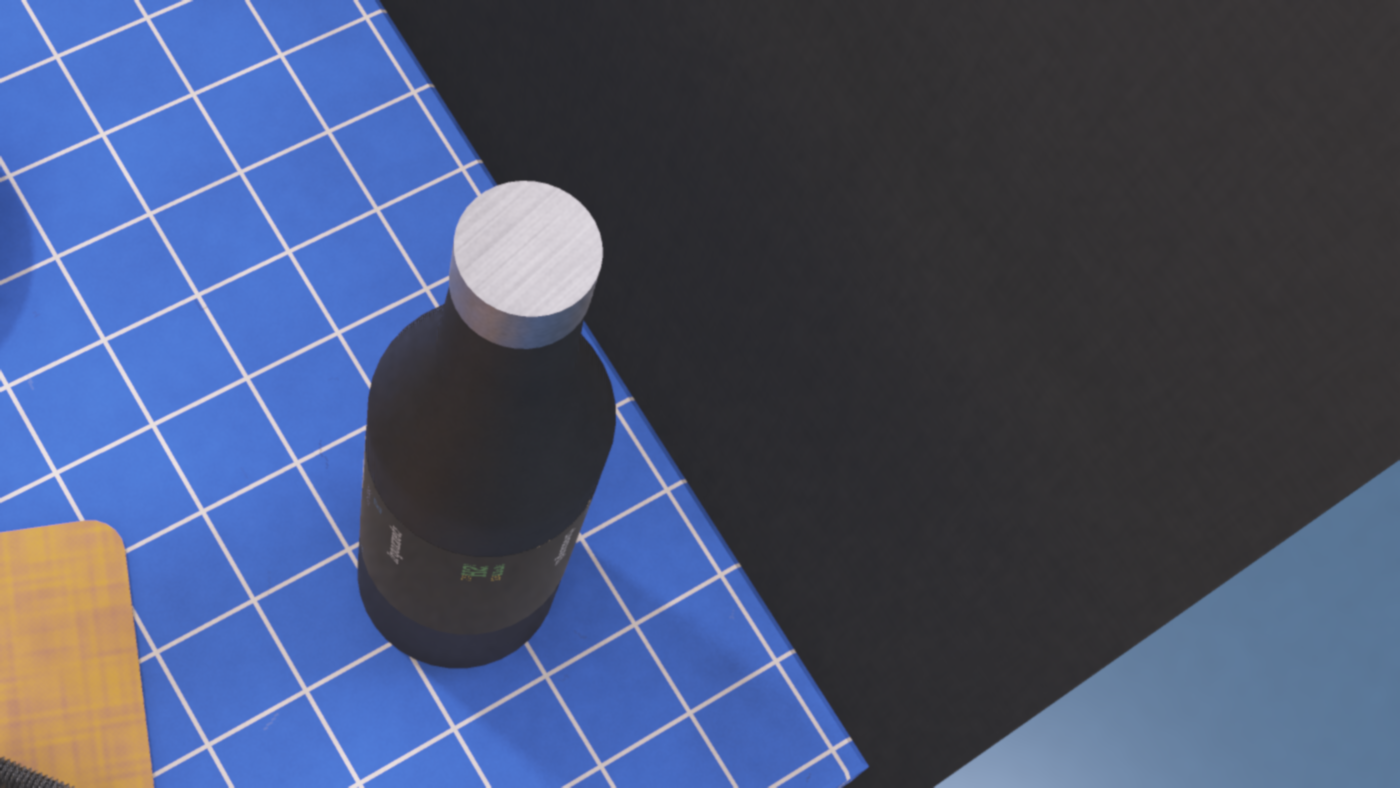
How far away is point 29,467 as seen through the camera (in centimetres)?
62.9

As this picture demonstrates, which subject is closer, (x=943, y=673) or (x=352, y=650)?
(x=352, y=650)

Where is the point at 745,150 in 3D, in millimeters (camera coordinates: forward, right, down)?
(848, 18, -97)

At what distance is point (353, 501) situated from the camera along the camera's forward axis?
0.642 m

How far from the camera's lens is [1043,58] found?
630mm

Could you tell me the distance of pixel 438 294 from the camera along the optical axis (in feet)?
2.200

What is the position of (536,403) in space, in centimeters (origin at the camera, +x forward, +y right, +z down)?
(46.8, -3.6, 0.2)

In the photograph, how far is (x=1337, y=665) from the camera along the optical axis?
1.530m

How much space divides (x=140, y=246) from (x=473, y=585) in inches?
7.40

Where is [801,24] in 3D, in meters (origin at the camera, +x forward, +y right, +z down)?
(0.755, 0.036, -0.131)

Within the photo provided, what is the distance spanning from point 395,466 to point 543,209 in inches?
3.77

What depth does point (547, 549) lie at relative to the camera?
1.754 ft

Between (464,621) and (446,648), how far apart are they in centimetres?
3.2

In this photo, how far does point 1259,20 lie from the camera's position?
53.7 centimetres

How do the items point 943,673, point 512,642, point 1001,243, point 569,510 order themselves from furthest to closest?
point 943,673, point 1001,243, point 512,642, point 569,510

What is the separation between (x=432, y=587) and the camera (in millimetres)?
554

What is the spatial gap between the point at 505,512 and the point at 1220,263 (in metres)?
0.228

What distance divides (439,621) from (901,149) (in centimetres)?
25.4

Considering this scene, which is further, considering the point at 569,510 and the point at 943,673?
the point at 943,673

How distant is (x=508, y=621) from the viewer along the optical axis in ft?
1.931

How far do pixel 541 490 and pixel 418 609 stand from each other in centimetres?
9.9

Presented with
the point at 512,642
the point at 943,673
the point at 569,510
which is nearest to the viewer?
the point at 569,510
